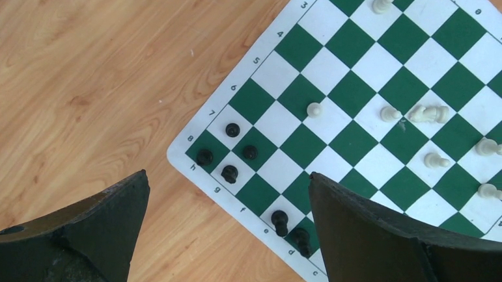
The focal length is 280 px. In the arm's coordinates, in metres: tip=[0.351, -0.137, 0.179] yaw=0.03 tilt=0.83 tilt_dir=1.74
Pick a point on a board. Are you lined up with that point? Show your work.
Board: at (347, 58)
Where the gripper would land if it went straight down: (249, 150)
Error right in the picture ≈ 0.100 m
Error up in the picture ≈ 0.099 m
Picture right, in the arm's axes = (cos(yaw), sin(yaw)) = (cos(0.03), sin(0.03)) = (1.000, 0.030)
Picture up, in the arm's axes = (-sin(yaw), cos(yaw)) = (-0.030, 1.000)
Move = error right × picture right + error up × picture up = 0.100 × (1.000, 0.030) + 0.099 × (-0.030, 1.000) = (0.097, 0.102) m
New position = tip + move = (0.351, -0.137) + (0.097, 0.102) = (0.448, -0.035) m
Distance to move = √(0.097² + 0.102²) = 0.141 m
Lined up (within 0.02 m)? 0.141 ≥ 0.02, so no
